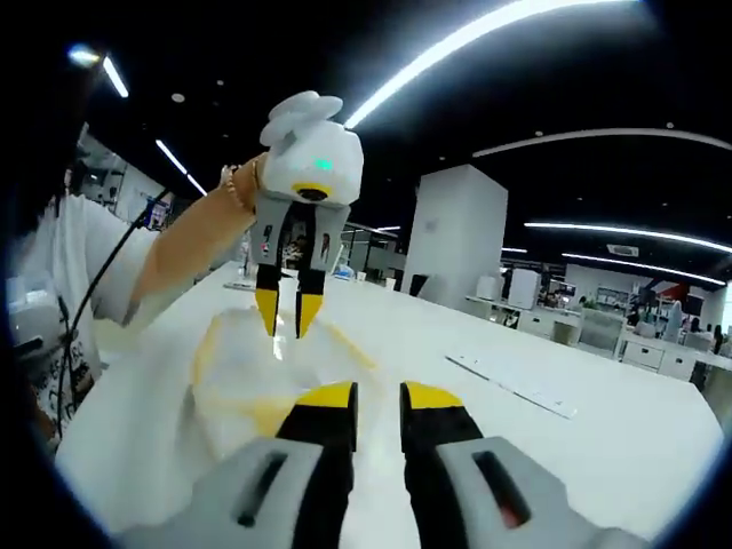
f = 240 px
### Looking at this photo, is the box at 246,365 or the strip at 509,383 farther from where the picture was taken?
the strip

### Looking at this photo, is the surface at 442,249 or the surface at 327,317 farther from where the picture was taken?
the surface at 442,249

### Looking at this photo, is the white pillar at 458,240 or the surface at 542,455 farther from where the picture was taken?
the white pillar at 458,240

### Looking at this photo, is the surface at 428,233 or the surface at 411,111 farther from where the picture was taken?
the surface at 428,233

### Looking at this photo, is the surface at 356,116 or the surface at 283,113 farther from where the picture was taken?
the surface at 356,116

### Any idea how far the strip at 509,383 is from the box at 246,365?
0.42 m

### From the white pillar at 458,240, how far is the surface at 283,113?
3.13 m

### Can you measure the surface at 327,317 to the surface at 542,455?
0.57 m

